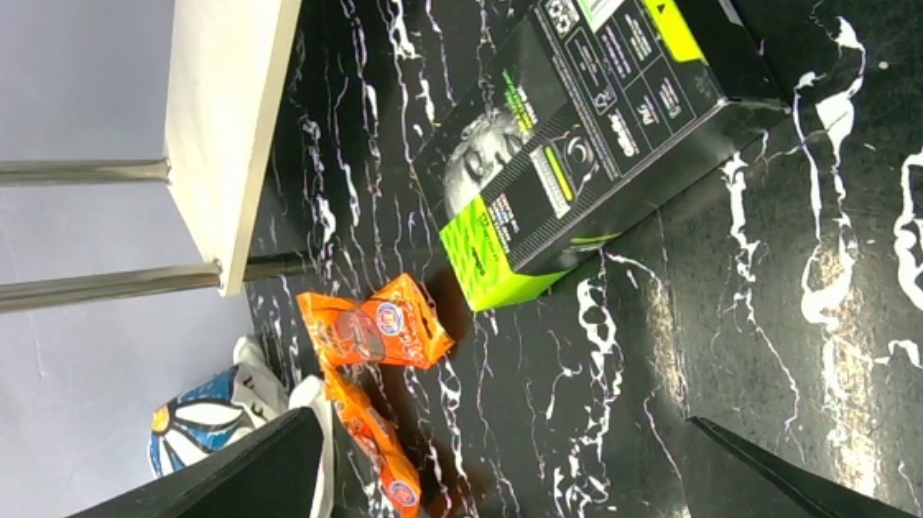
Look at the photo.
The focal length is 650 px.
Which way must you shift to be aligned with the box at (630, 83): left or right?
=> right
Which way must you shift to be aligned with the orange razor packet at (389, 329): left or right?
=> left
remaining fingertip advance to the orange razor packet at (389, 329)? Roughly is fine.
=> 242 mm
If the end effector travels 100 mm straight along where it's pointed, does it stop short of the box? (Y/N)
=> Y
